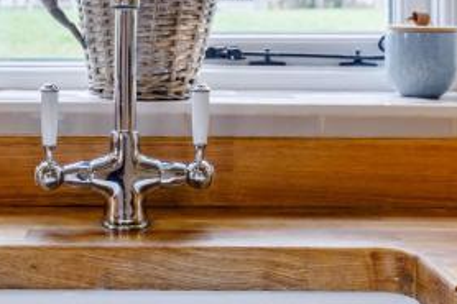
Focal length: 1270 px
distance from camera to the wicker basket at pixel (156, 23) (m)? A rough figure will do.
1.5

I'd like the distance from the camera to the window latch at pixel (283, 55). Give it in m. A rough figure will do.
1.7

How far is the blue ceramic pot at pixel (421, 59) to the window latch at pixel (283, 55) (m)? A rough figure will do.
0.2

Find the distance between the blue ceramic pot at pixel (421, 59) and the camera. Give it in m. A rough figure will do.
1.6

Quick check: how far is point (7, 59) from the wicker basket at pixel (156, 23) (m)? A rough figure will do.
0.3

